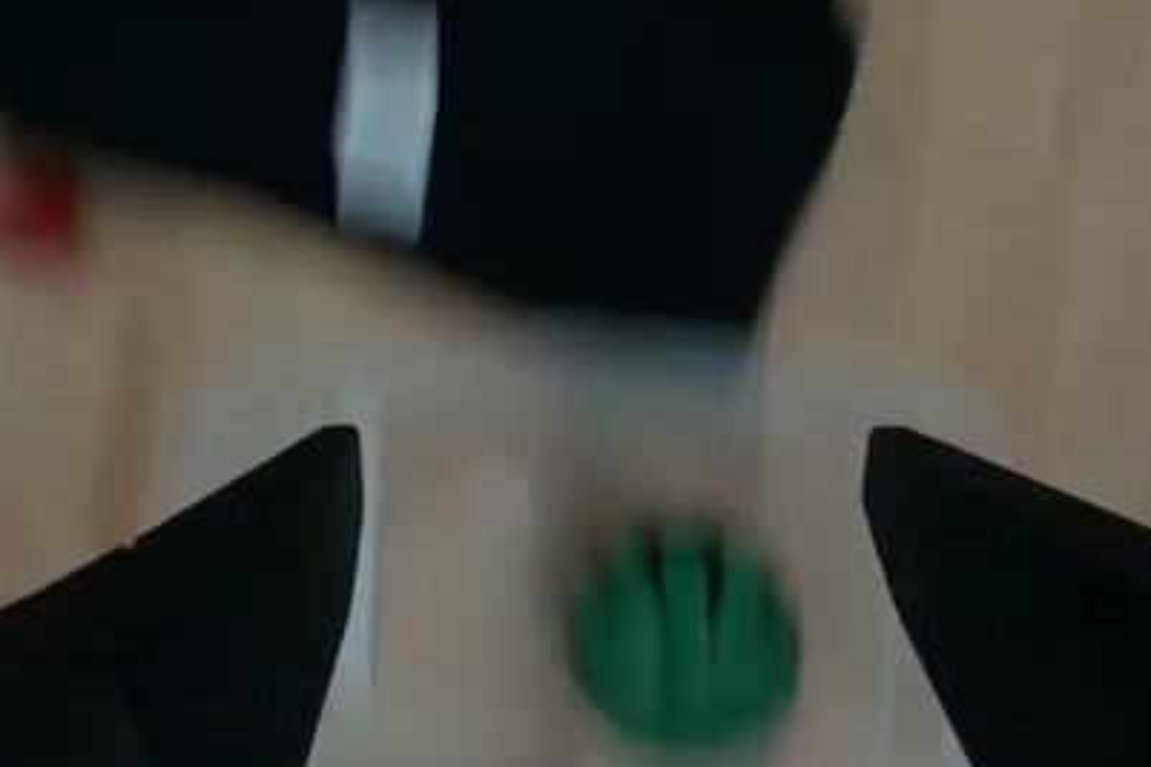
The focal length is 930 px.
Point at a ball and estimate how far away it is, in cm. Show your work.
Pixel: (681, 633)
Edge pixels: (569, 631), (799, 631)
Size in pixels = 799 - 569 = 230 px
Actual size: about 5.9 cm
Depth = focal length * actual size / size in pixels = 930 * 5.9 / 230 = 23.9 cm
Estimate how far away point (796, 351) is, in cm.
28.8
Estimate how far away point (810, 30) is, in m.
0.272
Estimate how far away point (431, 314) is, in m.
0.271
